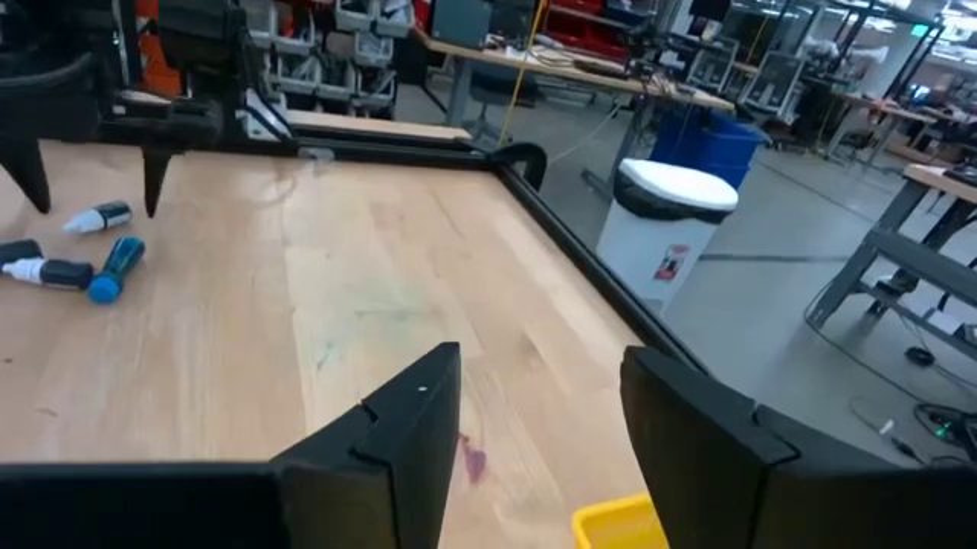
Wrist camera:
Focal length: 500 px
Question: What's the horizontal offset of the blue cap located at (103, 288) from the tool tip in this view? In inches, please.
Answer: Roughly 11.1 in to the left for the blue cap located at (103, 288).

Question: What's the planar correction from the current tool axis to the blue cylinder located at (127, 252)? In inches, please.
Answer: The in-plane displacement from the gripper axis to the blue cylinder located at (127, 252) amounts to 11.3 in to the left and 2.2 in down.

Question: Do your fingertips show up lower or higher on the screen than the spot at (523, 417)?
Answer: The fingertips are higher in the picture.

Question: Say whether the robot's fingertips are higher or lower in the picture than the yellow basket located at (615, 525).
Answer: In the picture, the robot's fingertips appear higher than the yellow basket located at (615, 525).

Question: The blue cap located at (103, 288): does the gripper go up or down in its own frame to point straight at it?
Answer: To aim directly at the blue cap located at (103, 288), the end effector must shift, in its own frame, down.

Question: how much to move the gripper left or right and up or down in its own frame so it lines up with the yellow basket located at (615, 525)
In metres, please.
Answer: To line the gripper up with the yellow basket located at (615, 525) in its own frame, it should move 0.051 m to the right and 0.145 m down.

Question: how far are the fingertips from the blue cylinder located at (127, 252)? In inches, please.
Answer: 15.4 in from the fingertips.

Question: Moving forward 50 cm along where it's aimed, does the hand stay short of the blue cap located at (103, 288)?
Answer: Nope

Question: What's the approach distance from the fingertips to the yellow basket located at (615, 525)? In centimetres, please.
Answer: That'd be 8.9 cm.

